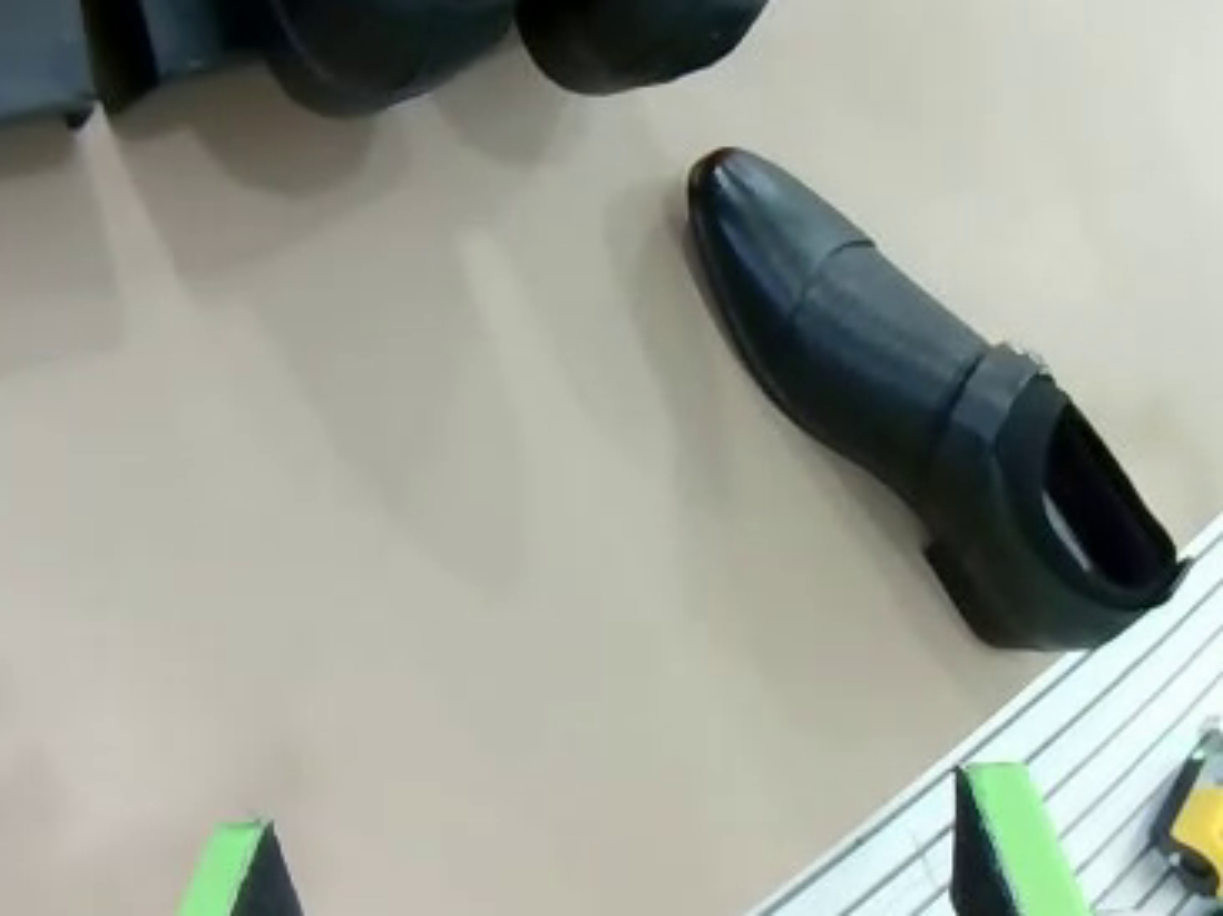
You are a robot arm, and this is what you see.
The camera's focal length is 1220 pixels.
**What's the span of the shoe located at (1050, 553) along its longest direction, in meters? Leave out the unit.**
0.261

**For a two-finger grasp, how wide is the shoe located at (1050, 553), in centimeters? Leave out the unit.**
7.5

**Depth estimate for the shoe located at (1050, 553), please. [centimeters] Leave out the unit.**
46.8

